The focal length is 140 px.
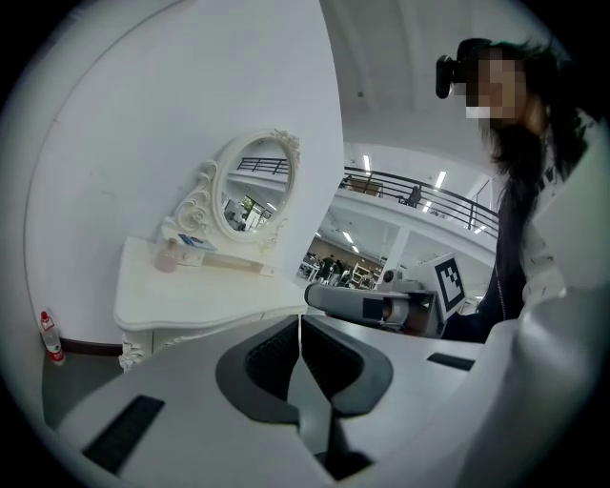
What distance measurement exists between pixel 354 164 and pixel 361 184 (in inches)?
76.23

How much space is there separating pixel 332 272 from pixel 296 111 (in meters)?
5.703

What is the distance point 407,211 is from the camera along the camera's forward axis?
257.7 cm

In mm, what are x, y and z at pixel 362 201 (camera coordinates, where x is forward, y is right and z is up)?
(3072, 1341, 943)

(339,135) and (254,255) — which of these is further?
(339,135)

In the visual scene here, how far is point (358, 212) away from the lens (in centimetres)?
316.4

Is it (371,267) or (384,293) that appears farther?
(371,267)

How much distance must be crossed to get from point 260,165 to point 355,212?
9.549 feet

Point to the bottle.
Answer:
(50, 335)

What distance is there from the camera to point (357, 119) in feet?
10.694

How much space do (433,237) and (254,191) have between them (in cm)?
320.5

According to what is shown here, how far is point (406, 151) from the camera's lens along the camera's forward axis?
10.800 ft

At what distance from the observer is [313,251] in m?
6.199

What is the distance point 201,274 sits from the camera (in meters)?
0.486

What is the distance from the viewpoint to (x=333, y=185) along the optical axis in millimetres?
1447

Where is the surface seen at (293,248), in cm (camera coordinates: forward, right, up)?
(125.7, -9.4, -4.8)

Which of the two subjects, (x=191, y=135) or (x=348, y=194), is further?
(x=348, y=194)

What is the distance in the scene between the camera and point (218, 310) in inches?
14.24
